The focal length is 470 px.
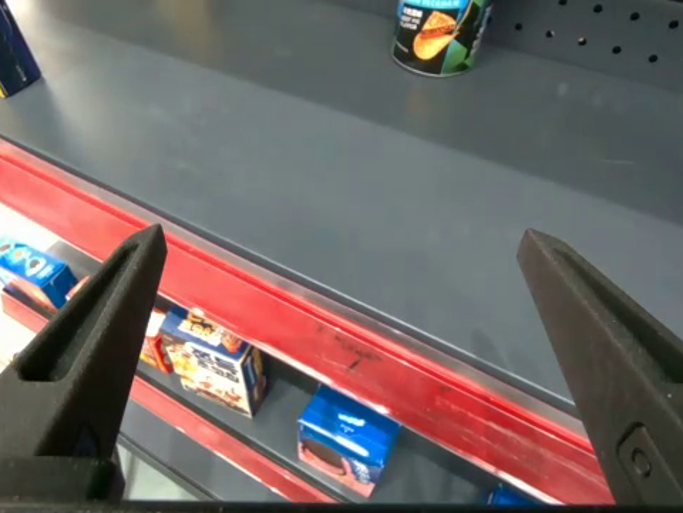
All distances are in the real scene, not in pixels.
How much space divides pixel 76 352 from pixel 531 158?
0.338 metres

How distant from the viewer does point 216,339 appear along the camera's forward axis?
51.7cm

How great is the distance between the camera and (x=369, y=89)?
1.279 ft

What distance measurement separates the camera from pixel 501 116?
0.379 meters

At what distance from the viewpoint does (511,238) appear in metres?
0.301

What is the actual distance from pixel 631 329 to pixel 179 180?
10.76 inches

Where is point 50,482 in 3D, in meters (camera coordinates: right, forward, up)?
(-0.038, 0.058, -0.029)

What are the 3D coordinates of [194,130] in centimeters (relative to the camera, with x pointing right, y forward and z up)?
(-10.9, 33.7, 9.2)

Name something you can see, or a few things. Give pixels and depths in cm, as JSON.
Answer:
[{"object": "shelf", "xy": [330, 335], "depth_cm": 26.7}]

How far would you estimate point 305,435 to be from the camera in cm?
50.0

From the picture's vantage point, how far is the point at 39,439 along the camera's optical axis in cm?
6.4

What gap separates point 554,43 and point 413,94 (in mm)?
135

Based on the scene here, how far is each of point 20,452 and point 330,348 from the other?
0.699ft

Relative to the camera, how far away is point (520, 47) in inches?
16.87

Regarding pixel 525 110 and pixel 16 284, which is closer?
pixel 525 110

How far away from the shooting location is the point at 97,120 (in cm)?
33.5

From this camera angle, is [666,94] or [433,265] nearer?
[433,265]

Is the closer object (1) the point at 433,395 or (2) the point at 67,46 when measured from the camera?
(1) the point at 433,395
